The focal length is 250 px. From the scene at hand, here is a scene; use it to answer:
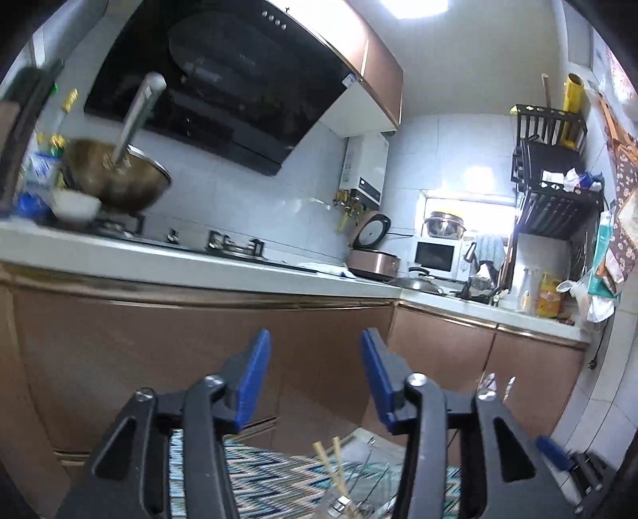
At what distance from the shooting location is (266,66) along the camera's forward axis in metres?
0.603

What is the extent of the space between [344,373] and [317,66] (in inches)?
44.22

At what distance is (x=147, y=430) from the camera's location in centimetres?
5.0

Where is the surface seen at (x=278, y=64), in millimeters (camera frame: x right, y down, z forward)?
(-128, -699, 612)

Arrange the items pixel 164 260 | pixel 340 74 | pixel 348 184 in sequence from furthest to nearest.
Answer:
pixel 348 184 > pixel 340 74 > pixel 164 260

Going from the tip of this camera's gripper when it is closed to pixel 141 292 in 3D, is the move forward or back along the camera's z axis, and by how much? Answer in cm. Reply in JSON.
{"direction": "forward", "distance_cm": 15.5}

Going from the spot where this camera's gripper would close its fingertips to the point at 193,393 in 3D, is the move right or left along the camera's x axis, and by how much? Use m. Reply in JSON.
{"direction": "left", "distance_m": 0.043}

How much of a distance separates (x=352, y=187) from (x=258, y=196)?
60.2 centimetres

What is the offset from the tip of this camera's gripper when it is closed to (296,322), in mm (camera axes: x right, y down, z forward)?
(-44, 88, 423)

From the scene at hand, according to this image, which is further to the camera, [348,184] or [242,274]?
[348,184]

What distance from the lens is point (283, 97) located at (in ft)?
2.450

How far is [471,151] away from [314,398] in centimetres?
175.9

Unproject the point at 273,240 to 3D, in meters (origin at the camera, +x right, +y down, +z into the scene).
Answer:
(-0.206, -0.136, 1.178)

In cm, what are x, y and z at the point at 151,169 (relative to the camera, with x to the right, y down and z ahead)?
(-34.1, -20.7, 39.3)

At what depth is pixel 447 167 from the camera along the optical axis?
1431 mm

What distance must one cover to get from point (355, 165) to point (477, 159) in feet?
2.893

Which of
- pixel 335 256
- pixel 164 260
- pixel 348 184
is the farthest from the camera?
pixel 335 256

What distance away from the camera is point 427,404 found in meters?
0.068

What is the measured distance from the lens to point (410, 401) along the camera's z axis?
0.075 m

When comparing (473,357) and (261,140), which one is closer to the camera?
(473,357)

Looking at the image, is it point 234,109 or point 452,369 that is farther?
point 452,369

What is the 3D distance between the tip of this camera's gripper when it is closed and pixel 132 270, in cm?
28.9

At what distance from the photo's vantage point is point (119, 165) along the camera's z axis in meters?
0.312

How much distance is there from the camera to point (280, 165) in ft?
3.368

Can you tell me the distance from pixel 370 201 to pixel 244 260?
1.179 metres

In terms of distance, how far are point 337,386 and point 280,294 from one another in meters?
0.461

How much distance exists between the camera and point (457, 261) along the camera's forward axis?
1.288 m
